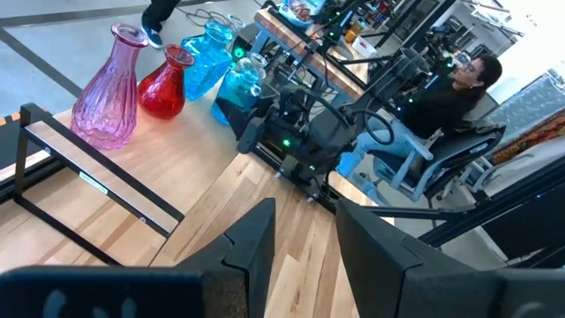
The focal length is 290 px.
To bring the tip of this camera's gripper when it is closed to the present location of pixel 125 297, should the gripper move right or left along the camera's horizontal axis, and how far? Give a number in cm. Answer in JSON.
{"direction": "left", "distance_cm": 3.0}

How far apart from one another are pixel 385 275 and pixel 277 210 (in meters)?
0.61

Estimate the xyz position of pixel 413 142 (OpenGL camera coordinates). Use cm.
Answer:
(86.5, 12.6, -190.9)

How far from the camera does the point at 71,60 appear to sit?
1736 mm

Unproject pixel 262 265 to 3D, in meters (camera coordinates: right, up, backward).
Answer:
(-0.006, -0.027, -0.073)

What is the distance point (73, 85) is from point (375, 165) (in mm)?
2047

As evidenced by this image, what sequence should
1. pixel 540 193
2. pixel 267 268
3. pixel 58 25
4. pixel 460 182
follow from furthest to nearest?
1. pixel 460 182
2. pixel 58 25
3. pixel 540 193
4. pixel 267 268

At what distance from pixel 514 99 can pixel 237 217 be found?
18.177 ft

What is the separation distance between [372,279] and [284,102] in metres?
0.40

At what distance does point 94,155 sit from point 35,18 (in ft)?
7.23

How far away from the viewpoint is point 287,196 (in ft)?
2.36

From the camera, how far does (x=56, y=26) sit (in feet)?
6.05

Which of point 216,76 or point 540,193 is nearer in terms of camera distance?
point 216,76

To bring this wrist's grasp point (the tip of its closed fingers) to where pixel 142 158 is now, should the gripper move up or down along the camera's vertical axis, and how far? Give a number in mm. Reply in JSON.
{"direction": "up", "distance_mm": 23}

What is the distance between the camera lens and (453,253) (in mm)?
2919

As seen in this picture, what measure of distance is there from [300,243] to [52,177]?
1.550 ft

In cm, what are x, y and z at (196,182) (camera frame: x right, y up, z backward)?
(-12.3, -2.9, -40.0)

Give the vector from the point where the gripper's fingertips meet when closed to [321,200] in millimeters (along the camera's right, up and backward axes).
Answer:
(90, -86, -658)

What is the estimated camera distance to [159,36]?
8.044ft

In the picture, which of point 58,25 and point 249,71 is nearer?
point 249,71

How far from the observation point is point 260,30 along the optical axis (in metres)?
1.66

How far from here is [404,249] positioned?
0.07 m

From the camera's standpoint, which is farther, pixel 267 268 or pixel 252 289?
pixel 267 268

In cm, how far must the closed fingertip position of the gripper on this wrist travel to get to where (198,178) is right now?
32.5

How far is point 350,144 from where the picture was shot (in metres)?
0.48

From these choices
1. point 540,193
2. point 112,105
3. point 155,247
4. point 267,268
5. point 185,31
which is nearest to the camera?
point 267,268

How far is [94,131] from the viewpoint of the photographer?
12.98 inches
